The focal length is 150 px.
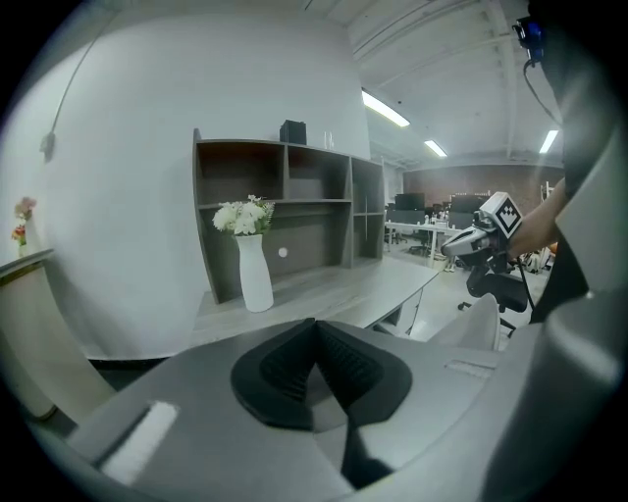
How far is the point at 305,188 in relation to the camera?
0.69m

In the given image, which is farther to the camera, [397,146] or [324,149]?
[397,146]

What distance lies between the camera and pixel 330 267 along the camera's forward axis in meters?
0.80

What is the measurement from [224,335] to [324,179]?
77.3 centimetres

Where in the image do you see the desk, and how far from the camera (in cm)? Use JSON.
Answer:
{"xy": [334, 293], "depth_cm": 53.6}

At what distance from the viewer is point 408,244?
4.12 metres

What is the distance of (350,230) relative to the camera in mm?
721

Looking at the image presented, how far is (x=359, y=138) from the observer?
797 millimetres

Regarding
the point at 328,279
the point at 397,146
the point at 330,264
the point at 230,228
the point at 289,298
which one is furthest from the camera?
the point at 397,146

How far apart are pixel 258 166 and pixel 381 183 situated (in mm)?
667

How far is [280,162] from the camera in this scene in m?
0.53

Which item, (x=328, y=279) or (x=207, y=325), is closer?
(x=207, y=325)

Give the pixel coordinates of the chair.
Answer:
(481, 332)

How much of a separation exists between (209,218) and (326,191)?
55.7 cm

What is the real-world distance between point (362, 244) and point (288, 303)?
2.163 ft

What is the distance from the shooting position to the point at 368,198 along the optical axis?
33.85 inches

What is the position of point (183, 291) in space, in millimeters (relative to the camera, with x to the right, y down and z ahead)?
(-589, 193, 531)

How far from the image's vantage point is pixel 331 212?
0.76 meters

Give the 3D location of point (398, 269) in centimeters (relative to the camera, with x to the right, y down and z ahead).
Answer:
(44.8, 10.4, 71.2)
